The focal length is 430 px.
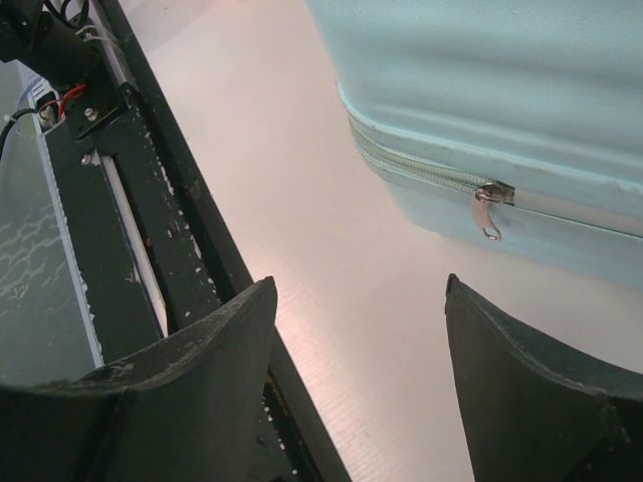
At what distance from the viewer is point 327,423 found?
1.003 ft

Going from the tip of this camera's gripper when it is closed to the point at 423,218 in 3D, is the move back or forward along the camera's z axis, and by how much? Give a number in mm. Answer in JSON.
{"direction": "forward", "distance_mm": 141}

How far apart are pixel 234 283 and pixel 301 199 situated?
91mm

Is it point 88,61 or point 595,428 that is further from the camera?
point 88,61

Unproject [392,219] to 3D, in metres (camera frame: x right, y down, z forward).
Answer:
(0.056, -0.017, 0.337)

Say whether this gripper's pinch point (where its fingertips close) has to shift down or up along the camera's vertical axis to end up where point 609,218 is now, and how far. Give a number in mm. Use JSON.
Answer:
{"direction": "up", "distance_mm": 27}

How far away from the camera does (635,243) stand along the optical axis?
0.620ft

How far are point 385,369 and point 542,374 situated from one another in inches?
9.54

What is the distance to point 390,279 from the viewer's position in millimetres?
322

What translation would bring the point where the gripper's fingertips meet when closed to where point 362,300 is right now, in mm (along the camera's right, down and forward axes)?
(18, 28, 176)

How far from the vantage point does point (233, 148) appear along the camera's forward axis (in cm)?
42.6

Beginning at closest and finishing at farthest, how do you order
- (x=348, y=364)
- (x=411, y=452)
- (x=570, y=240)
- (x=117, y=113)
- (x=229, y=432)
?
(x=229, y=432)
(x=570, y=240)
(x=411, y=452)
(x=348, y=364)
(x=117, y=113)

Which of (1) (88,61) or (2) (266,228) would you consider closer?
(2) (266,228)

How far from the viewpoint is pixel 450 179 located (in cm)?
20.5

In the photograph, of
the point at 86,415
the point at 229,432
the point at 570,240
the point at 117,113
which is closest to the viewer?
the point at 86,415

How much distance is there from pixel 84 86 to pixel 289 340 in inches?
15.67

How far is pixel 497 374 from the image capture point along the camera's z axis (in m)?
0.088

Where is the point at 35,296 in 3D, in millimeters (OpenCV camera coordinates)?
(-277, 54, 449)

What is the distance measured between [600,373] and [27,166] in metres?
0.606

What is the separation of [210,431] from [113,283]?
0.369 meters

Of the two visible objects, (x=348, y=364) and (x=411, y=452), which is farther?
(x=348, y=364)

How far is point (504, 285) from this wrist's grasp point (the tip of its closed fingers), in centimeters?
17.9

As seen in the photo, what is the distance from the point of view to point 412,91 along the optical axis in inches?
6.80

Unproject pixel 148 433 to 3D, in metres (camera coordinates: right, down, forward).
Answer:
(-0.024, 0.027, 0.063)

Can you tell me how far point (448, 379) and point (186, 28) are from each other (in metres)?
0.476

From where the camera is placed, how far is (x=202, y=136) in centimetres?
44.8

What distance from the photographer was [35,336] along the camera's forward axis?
43.1cm
